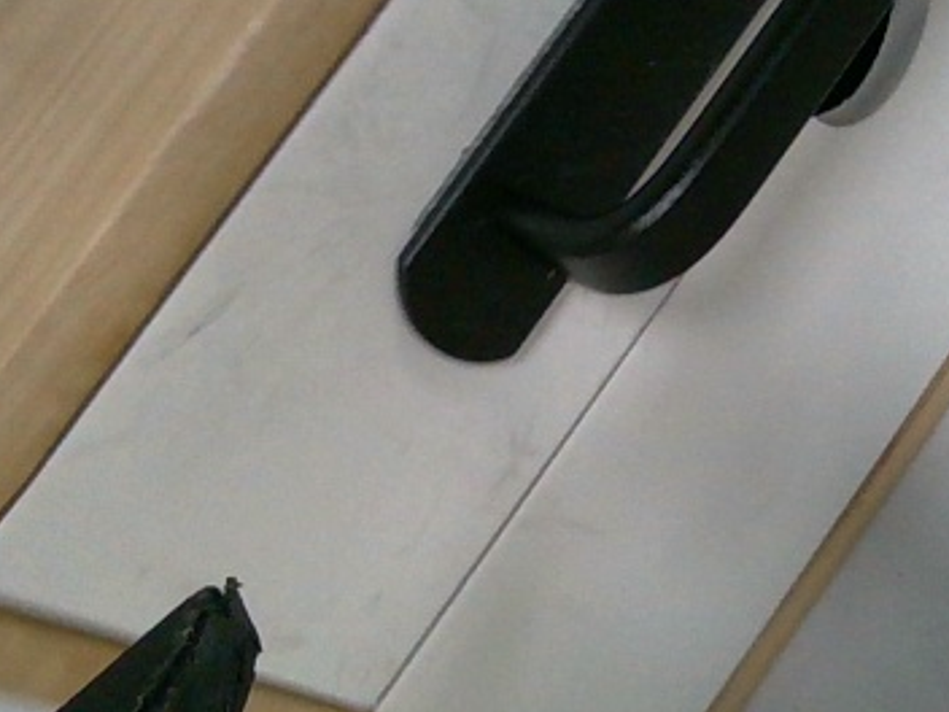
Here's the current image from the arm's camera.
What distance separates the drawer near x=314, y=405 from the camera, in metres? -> Its depth is about 0.157 m.
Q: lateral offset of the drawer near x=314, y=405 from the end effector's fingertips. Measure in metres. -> Estimate: 0.043 m left.
